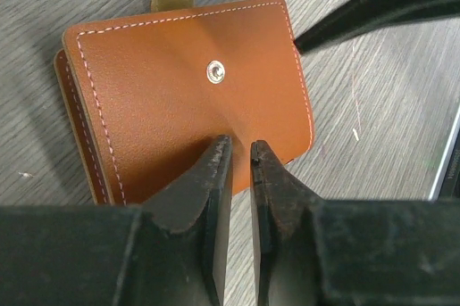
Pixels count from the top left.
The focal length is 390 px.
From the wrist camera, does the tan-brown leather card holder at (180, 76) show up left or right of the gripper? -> From what I can see, left.
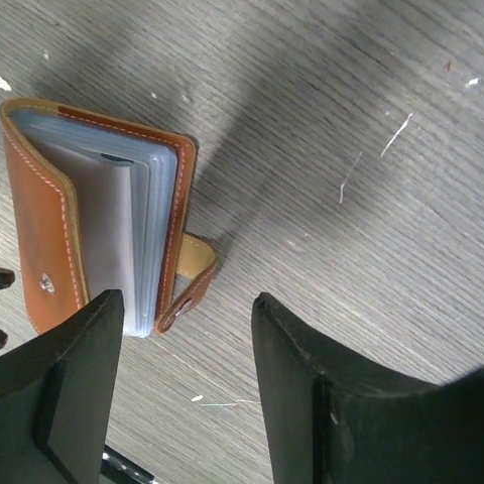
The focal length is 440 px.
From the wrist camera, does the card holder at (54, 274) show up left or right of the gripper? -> From what I can see, left.
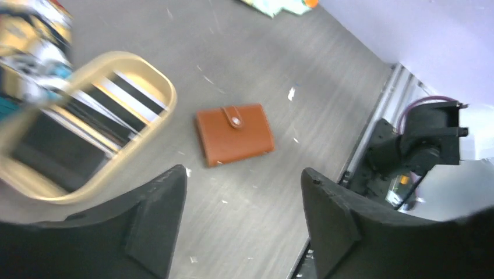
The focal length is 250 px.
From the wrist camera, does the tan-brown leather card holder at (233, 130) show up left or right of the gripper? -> From what I can see, left.
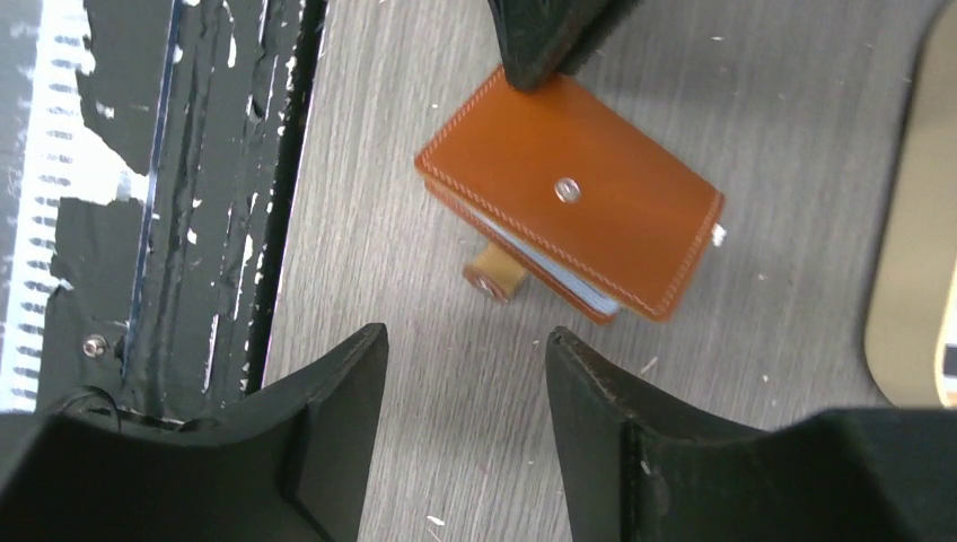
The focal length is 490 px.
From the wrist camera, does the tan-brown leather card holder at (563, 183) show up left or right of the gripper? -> From what I can see, right.
